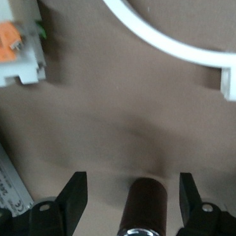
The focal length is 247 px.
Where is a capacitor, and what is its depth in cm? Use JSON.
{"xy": [145, 207], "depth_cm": 14.5}
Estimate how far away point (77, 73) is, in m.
0.157
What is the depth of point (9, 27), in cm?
12.5
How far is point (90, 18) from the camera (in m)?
0.146
